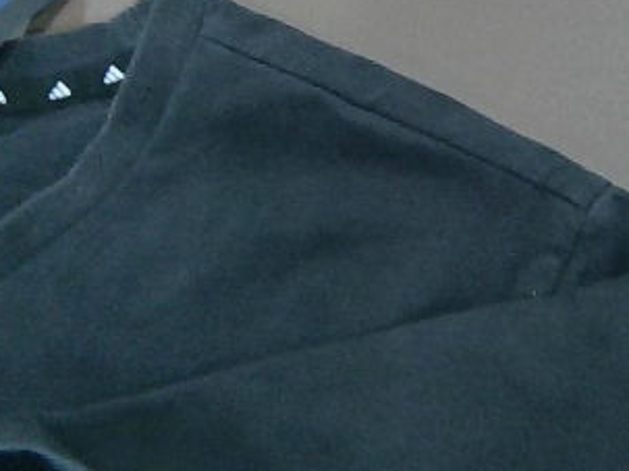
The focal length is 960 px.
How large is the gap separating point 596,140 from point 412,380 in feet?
0.268

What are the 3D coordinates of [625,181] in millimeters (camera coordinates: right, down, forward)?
(83, -14, 249)

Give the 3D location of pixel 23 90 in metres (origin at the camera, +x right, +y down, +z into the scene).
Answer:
(-0.090, -0.046, 0.310)

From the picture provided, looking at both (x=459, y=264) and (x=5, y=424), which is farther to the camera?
(x=5, y=424)

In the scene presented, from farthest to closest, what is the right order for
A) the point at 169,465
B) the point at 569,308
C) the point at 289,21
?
1. the point at 289,21
2. the point at 169,465
3. the point at 569,308

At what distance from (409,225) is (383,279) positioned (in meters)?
0.016

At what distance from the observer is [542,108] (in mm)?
261

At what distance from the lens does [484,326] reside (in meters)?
0.249

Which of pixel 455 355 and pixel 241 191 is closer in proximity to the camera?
pixel 455 355

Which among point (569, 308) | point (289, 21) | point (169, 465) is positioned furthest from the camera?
point (289, 21)

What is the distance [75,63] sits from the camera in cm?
30.7

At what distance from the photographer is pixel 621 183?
250mm

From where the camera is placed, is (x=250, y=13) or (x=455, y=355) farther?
(x=250, y=13)

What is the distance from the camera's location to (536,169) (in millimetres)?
251

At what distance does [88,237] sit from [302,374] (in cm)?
7.8

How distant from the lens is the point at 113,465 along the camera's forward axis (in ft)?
0.894

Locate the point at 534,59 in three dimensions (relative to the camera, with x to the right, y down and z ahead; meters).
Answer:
(0.062, -0.050, 0.264)

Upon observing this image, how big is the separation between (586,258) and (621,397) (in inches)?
1.39

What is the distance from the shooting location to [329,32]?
28.7cm

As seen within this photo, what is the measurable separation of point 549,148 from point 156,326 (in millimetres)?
120

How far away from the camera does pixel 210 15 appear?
0.936 feet

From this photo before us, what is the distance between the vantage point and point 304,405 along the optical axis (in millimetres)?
260
